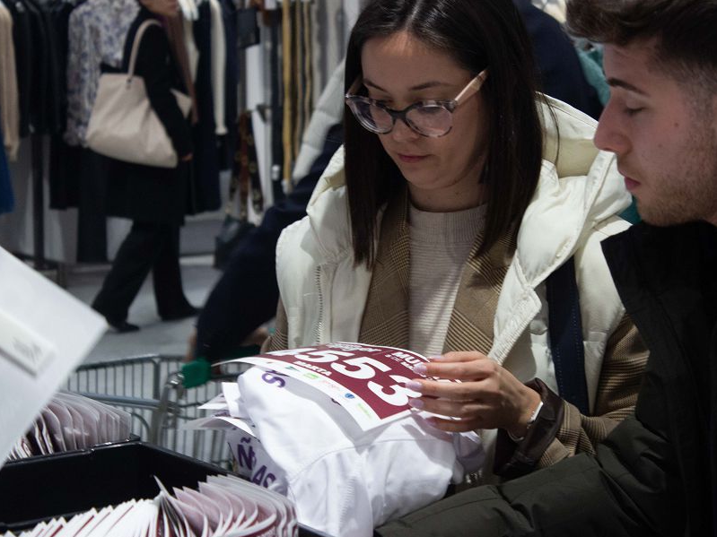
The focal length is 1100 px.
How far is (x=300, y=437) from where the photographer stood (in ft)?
4.66

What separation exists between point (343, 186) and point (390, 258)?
0.19 metres

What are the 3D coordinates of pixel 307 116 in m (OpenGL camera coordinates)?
(-0.32, 0.94, -6.84)

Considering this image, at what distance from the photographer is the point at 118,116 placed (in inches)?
253

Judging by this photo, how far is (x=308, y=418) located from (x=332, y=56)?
5.86 metres

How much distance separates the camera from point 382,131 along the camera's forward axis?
1837 mm

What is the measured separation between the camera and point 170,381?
223 cm

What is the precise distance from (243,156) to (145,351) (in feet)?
5.26

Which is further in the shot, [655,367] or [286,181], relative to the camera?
[286,181]

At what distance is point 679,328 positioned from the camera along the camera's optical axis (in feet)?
5.04

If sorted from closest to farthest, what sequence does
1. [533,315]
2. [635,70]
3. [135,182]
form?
[635,70] < [533,315] < [135,182]

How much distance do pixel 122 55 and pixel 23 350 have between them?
5.62 meters

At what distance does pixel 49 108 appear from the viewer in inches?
291

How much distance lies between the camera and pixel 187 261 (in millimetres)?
9104

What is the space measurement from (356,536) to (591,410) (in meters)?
0.54

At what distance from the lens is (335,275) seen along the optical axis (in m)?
1.99

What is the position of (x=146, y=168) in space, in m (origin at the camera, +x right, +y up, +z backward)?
(-1.26, 0.60, -6.59)

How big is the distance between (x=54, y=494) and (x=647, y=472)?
2.69ft

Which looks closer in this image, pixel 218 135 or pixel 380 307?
pixel 380 307

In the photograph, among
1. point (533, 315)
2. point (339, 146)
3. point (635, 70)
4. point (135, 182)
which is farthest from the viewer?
point (135, 182)

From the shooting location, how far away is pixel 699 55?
1.35 metres

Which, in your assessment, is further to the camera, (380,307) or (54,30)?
(54,30)

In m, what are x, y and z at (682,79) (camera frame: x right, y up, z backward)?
(0.41, 0.24, -1.37)
